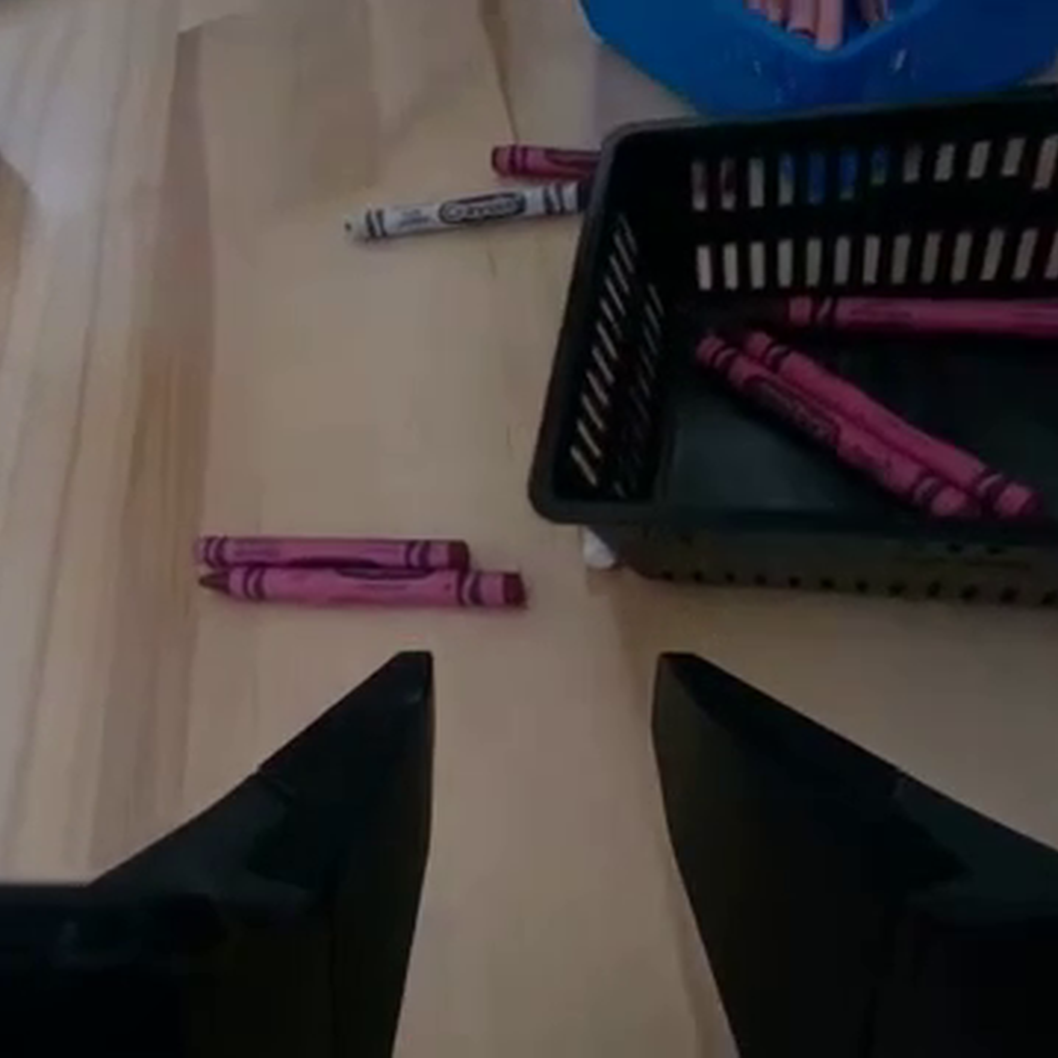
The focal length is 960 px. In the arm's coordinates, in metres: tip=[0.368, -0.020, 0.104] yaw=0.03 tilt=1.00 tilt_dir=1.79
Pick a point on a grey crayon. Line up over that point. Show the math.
Grey crayon: at (461, 213)
Where the gripper would land: (670, 923)
Error right in the image: about -0.037 m
Error up in the image: about 0.217 m
Image right, in the arm's axes = (cos(yaw), sin(yaw)) = (cos(0.03), sin(0.03)) = (1.000, 0.030)
Image up, in the arm's axes = (-sin(yaw), cos(yaw)) = (-0.030, 1.000)
Move = error right * image right + error up * image up = -0.037 * (1.000, 0.030) + 0.217 * (-0.030, 1.000) = (-0.044, 0.216) m
New position = tip + move = (0.368, -0.020) + (-0.044, 0.216) = (0.324, 0.196) m
Distance to move = sqrt((-0.044)^2 + 0.216^2) = 0.220 m
Lined up already (within 0.02 m)? 0.220 >= 0.02, so no
